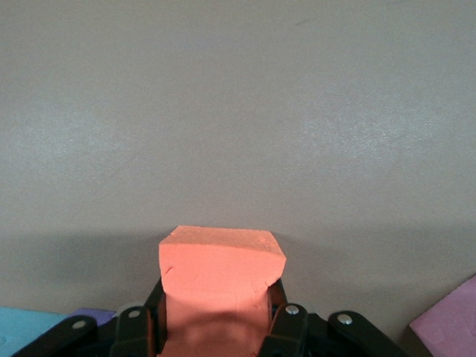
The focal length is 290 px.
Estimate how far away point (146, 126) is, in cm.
19.8
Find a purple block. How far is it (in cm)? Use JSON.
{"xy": [445, 327], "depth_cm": 17.0}
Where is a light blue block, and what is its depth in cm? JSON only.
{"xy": [20, 325], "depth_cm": 18.0}
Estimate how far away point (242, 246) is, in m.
0.133
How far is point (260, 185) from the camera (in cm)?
19.4
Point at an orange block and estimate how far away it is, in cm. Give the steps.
Location: (219, 271)
Edge pixels: (165, 291), (266, 291)
Apparent size = 266 - 165 = 101 px
Real size ≈ 4.7 cm
Depth = focal length * real size / apparent size = 290 * 4.7 / 101 = 13.5 cm
